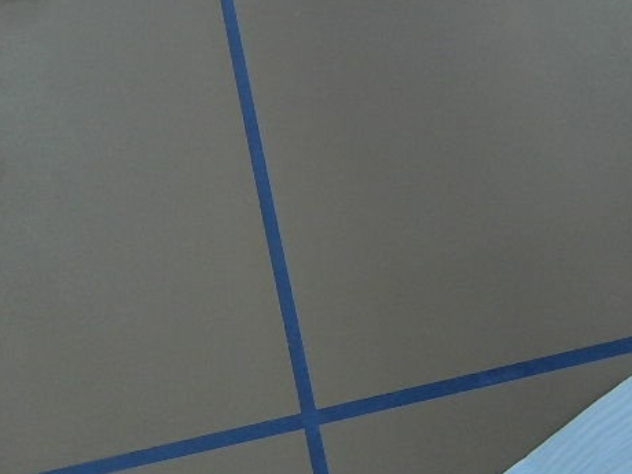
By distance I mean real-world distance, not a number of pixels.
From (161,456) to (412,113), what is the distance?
11.61 inches

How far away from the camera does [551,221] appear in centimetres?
43.6

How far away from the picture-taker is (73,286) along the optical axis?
466 mm

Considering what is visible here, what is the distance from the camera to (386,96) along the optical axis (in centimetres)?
46.9

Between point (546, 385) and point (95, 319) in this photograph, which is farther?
point (95, 319)

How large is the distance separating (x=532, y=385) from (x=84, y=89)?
392mm

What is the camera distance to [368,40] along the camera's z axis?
1.575 ft

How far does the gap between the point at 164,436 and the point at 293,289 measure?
0.130 meters

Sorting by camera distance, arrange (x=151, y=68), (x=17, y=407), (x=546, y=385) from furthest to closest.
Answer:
(x=151, y=68), (x=17, y=407), (x=546, y=385)

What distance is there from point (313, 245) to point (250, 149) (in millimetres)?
87

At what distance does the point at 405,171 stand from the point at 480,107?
72 mm

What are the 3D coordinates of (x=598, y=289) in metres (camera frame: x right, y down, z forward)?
(0.190, 0.035, 0.423)

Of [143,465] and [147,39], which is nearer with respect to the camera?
[143,465]

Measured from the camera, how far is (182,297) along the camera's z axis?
45.5 centimetres

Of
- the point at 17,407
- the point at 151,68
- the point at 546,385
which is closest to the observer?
the point at 546,385

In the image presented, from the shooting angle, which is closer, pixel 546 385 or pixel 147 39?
pixel 546 385

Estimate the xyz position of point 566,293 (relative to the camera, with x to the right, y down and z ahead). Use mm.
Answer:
(169, 38, 425)

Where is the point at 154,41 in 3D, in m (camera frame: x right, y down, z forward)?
(-0.125, -0.152, 0.500)

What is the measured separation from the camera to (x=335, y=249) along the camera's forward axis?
0.450 m

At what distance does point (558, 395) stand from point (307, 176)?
22.6 cm

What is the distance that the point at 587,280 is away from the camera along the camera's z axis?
0.425m

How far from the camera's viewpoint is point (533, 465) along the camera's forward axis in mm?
406

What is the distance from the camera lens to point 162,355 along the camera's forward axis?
44.8 cm
